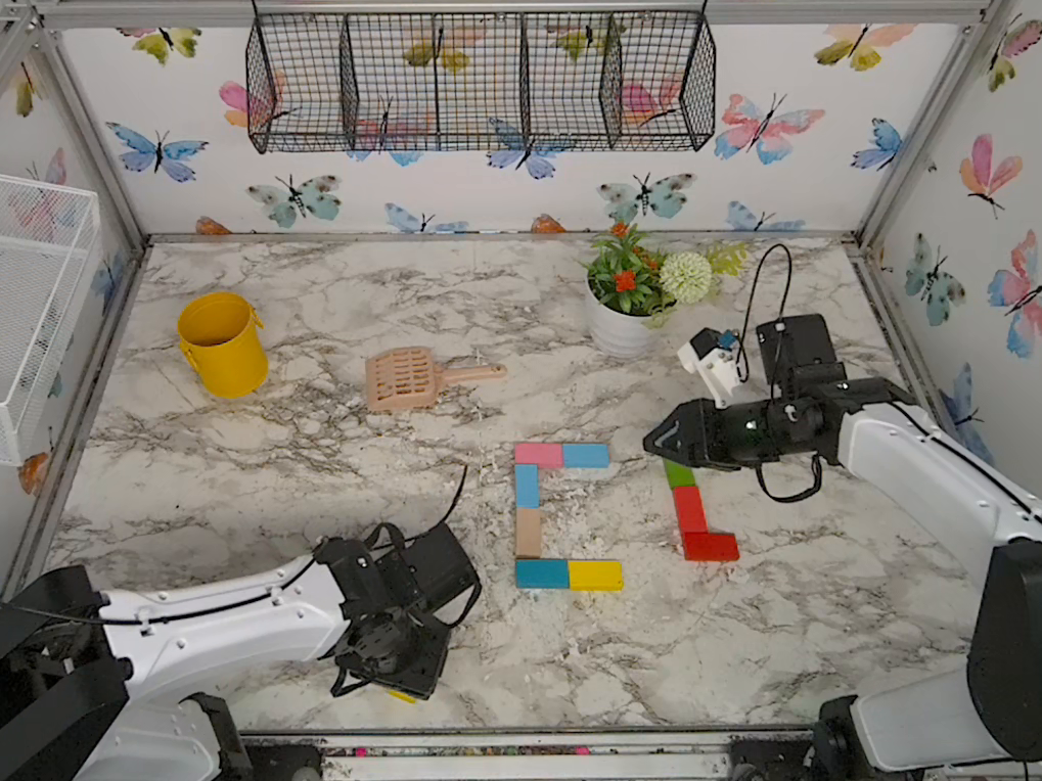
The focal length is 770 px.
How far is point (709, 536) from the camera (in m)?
0.908
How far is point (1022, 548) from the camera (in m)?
0.456
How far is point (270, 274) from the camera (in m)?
1.194
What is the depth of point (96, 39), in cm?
100.7
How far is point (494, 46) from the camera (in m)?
0.974
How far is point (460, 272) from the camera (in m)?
1.188
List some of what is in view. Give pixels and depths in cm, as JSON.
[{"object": "red flat building block", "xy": [690, 511], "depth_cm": 93.7}, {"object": "small yellow building block", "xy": [586, 577], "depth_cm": 88.5}, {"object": "natural wood building block", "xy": [529, 523], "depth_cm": 92.5}, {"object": "teal building block", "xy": [540, 572], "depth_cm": 89.0}, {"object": "pink building block", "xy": [527, 454], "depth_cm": 98.2}, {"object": "yellow cup", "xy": [221, 334], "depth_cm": 98.5}]
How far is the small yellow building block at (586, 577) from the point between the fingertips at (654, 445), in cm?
17.2
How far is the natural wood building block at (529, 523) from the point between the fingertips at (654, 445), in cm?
18.0
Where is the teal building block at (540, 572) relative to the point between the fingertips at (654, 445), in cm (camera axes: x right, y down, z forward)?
-12.8, 15.1, 1.7
